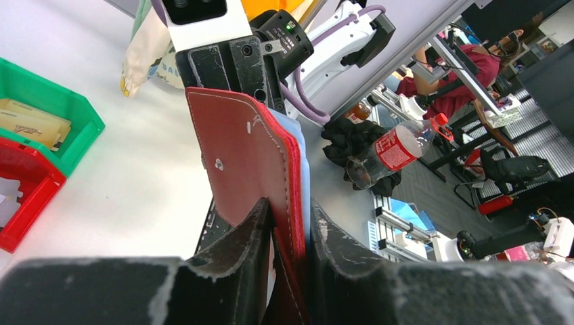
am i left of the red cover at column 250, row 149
no
